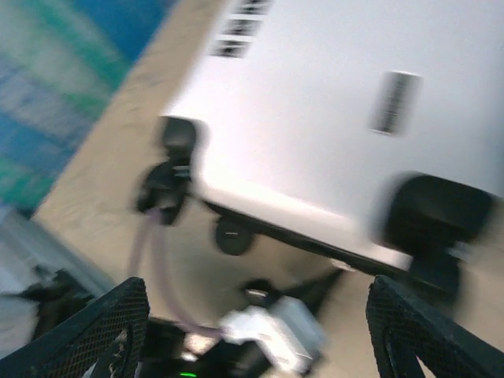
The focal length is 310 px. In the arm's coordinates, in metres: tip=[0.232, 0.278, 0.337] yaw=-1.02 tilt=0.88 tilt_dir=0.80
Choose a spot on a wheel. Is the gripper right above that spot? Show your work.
Wheel: pixel (233, 238)
Going straight down, the gripper lands at: (313, 297)
Offset right in the image ≈ -0.125 m
Offset up in the image ≈ 0.080 m
Image right, in the arm's axes = (cos(yaw), sin(yaw)) = (cos(-1.02), sin(-1.02)) = (0.523, -0.852)
Image up, in the arm's axes = (-sin(yaw), cos(yaw)) = (0.852, 0.523)
Move = offset right × image right + offset up × image up = -0.125 × (0.523, -0.852) + 0.080 × (0.852, 0.523) = (0.003, 0.148) m
Target = tip + move = (0.232, 0.278) + (0.003, 0.148) = (0.235, 0.426) m
Distance to move = √(0.003² + 0.148²) = 0.148 m
Lined up (within 0.02 m)? 0.148 ≥ 0.02, so no
